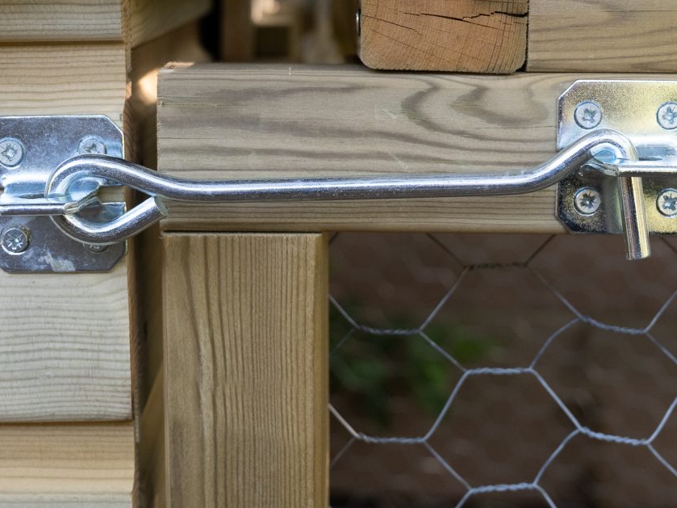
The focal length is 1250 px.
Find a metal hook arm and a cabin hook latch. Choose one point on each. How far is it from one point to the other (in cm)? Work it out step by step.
Metal hook arm: at (343, 187), depth ≈ 31.4 cm
Cabin hook latch: at (586, 174), depth ≈ 33.3 cm
Offset in the image plane ≈ 6.5 cm
Depth offset = 33.3 − 31.4 = 1.9 cm
Total distance = √(offset in the image plane² + depth offset²) = √(6.5² + 1.9²) = 6.8 cm
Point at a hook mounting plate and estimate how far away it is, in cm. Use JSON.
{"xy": [651, 140], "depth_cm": 32.9}
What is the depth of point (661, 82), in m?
0.328
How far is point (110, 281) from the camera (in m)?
0.341
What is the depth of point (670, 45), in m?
0.328
